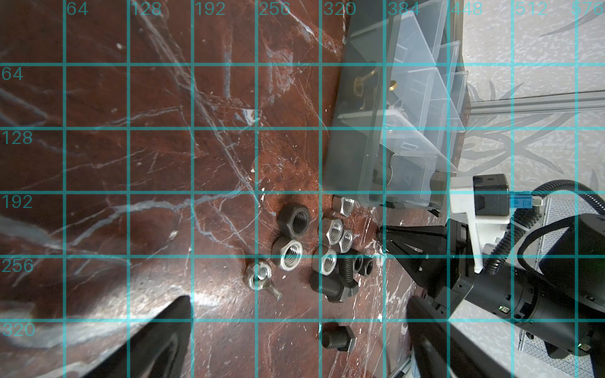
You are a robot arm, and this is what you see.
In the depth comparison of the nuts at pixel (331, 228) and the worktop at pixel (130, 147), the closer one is the worktop.
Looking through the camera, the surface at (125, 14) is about 0.089 meters away.
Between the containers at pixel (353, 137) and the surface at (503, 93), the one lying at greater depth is the surface at (503, 93).
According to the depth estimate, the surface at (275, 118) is 0.151 meters from the camera.
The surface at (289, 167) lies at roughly 0.168 meters from the camera.
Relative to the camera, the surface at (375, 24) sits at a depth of 0.166 meters.
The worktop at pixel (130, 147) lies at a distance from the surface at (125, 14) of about 0.052 meters.
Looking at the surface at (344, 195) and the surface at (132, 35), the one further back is the surface at (344, 195).
